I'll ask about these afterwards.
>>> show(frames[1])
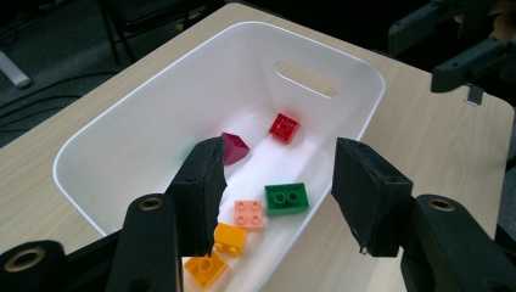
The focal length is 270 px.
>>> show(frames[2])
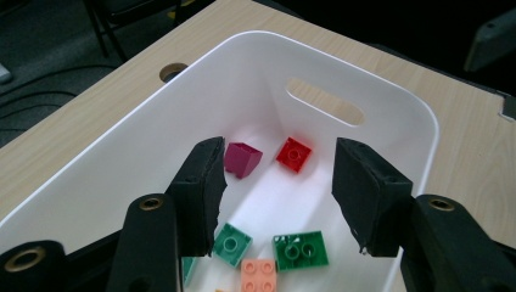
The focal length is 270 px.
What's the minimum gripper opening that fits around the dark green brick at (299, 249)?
about 3.1 centimetres
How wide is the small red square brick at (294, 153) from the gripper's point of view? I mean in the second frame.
about 2.9 centimetres
